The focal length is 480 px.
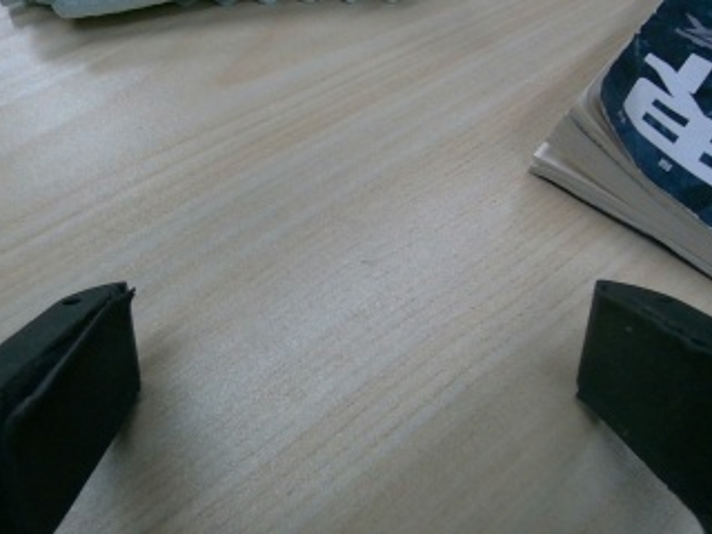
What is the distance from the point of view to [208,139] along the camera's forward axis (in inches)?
4.87

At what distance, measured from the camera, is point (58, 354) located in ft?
0.202

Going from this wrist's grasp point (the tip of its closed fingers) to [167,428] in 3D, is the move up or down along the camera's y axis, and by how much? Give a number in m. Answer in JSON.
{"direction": "down", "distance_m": 0.024}

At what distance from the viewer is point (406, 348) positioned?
10.2 centimetres

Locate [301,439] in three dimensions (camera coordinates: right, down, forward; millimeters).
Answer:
(-11, 33, 92)

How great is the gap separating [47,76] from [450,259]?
123 millimetres

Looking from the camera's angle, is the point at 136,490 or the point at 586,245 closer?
the point at 136,490

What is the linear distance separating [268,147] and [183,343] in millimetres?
55

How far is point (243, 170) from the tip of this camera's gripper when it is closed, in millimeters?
44

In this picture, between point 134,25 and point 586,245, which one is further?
point 134,25

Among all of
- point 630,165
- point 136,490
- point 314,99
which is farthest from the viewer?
point 314,99

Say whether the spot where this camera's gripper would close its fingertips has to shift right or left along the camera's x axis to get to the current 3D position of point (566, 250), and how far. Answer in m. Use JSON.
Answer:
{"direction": "right", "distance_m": 0.048}

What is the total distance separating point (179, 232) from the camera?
11.0cm

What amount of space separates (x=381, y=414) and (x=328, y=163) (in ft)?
0.207

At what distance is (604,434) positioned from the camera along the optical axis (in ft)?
0.318

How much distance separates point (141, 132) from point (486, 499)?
11.7cm

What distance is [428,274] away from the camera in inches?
4.34

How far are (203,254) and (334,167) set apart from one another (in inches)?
1.55

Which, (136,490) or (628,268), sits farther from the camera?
(628,268)

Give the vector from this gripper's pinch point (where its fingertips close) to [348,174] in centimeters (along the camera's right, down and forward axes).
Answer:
(-0.3, -3.1, 0.8)

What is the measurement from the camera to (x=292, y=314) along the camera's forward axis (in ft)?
0.339

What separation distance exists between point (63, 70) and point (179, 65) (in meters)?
0.033

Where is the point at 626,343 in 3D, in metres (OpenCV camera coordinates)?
(0.042, 0.012, 0.079)

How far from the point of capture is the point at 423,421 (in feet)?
0.313

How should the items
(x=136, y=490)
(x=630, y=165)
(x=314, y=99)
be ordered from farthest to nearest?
1. (x=314, y=99)
2. (x=630, y=165)
3. (x=136, y=490)

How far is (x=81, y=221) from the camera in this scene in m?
0.110

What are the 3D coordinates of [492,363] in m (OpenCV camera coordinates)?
(0.028, 0.020, 0.102)
